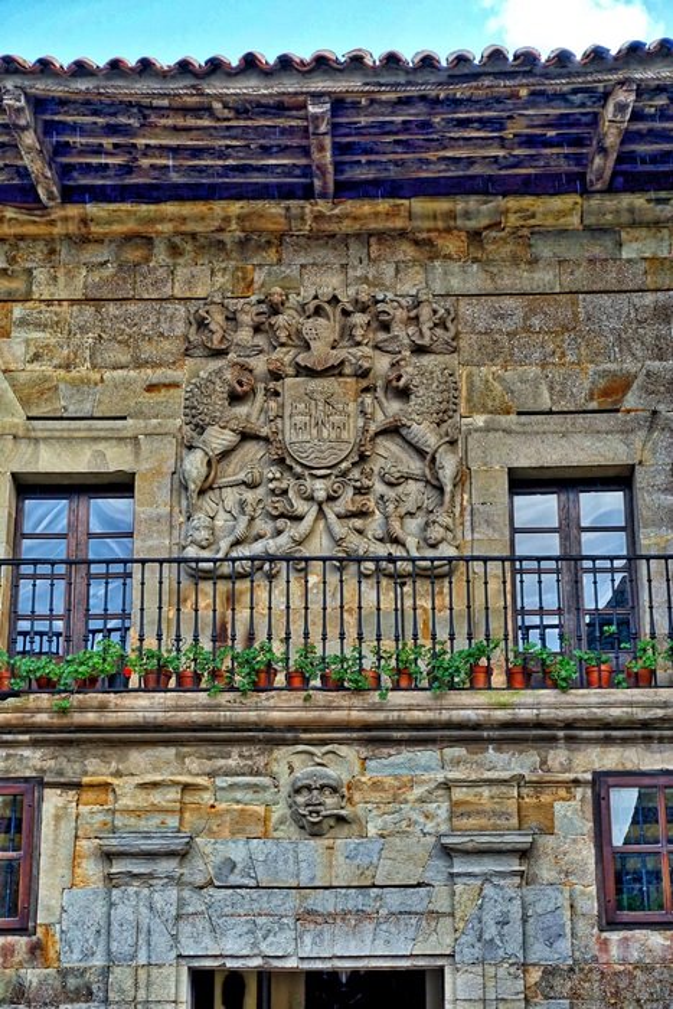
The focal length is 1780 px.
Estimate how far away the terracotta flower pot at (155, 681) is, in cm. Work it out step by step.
Edges: (143, 676), (172, 676)
Physical span ≈ 16.9 cm
Apparent span = 172 - 143 = 29 px
Depth = focal length * physical span / apparent span = 1780 * 16.9 / 29 = 1037.3 cm
